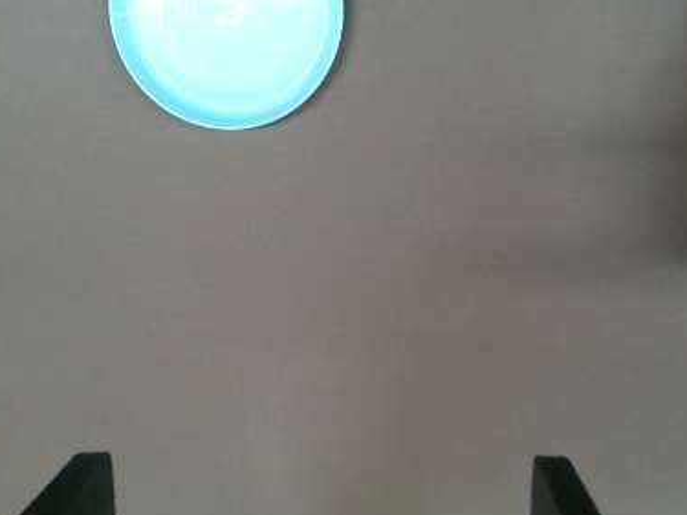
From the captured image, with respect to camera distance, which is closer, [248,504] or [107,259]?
[107,259]

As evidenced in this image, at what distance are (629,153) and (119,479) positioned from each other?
0.554 meters

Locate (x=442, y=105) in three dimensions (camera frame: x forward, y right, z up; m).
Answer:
(0.574, 0.081, 0.124)

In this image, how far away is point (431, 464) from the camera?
0.669 m

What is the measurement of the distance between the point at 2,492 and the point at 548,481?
0.707 metres

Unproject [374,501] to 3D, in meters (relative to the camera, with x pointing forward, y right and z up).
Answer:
(0.684, 0.030, -0.231)

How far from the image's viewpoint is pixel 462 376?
2.102 feet

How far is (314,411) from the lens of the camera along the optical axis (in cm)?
66.1

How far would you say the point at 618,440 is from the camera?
649 millimetres

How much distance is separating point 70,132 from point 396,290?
309 mm

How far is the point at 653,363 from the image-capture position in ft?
2.050

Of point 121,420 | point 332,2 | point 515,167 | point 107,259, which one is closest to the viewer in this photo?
point 332,2

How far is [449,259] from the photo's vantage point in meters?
0.610

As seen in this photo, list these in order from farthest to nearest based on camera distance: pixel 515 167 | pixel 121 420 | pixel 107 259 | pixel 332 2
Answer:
pixel 121 420, pixel 107 259, pixel 515 167, pixel 332 2

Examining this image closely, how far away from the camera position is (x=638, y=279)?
60.4 cm

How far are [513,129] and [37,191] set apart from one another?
0.410 metres

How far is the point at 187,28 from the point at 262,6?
64mm

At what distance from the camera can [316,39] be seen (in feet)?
1.829

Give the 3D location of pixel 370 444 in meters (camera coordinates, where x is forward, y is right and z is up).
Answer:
(0.667, 0.026, -0.173)

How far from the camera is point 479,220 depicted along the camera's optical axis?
0.599 meters

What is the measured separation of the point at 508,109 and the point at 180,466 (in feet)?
1.465

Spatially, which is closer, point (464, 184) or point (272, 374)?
point (464, 184)

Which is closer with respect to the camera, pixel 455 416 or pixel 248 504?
pixel 455 416
